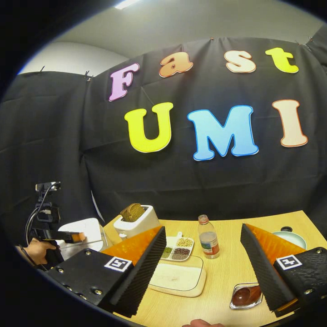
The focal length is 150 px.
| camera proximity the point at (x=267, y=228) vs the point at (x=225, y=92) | The point at (x=267, y=228) |
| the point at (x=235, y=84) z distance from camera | 642 mm |
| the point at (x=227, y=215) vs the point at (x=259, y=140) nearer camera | The point at (x=259, y=140) |
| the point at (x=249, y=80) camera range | 605 mm |
